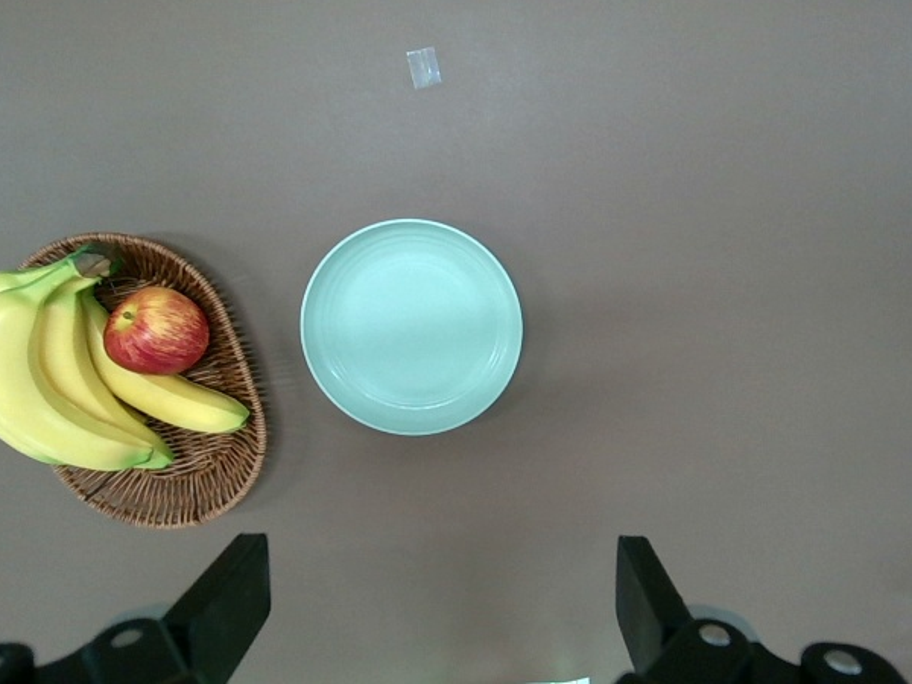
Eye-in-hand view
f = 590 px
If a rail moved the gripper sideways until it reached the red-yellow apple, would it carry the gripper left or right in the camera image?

left

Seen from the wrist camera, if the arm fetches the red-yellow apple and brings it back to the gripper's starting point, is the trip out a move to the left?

yes

